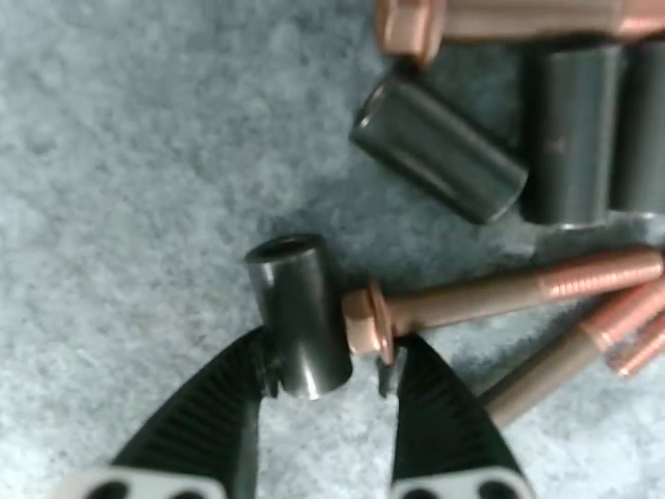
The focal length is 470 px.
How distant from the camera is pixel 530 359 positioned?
11.5 cm

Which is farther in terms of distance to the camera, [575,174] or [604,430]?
[604,430]

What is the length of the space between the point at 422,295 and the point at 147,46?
0.076 m

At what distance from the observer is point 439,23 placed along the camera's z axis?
0.086 meters

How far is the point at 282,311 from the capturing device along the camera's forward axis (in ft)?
0.328

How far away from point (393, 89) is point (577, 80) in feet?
0.112

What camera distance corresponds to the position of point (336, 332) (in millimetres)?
105

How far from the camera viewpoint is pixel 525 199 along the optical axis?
0.101 metres

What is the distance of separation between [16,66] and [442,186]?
0.284 feet

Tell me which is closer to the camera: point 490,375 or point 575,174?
point 575,174

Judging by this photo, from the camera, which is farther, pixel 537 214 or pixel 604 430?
pixel 604 430

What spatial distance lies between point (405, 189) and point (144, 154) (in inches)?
2.17

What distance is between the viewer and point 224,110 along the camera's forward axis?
0.094 meters

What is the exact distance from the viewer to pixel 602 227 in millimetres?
105

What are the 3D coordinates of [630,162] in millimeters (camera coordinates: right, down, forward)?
(57, -18, 95)

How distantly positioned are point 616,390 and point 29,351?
14.5cm

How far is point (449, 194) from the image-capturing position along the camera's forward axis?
96 millimetres

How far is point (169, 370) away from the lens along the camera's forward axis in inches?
4.60

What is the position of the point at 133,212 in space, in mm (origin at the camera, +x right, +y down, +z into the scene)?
(-46, -8, 102)

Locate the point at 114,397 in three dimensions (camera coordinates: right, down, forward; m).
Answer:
(-0.058, 0.037, 0.120)

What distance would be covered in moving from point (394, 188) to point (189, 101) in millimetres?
45
